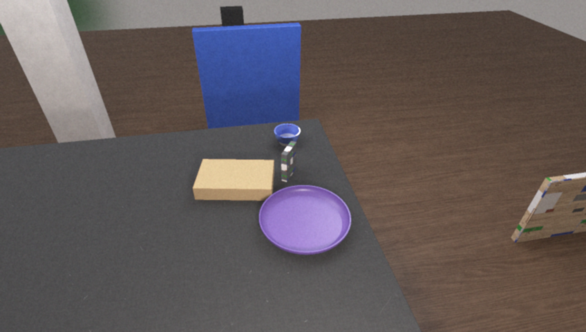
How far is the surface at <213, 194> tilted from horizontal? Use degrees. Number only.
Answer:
90
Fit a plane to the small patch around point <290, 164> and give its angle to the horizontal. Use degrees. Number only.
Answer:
90
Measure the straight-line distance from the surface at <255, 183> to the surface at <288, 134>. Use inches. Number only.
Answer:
13.2
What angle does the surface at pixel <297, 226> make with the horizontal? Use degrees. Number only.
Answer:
0
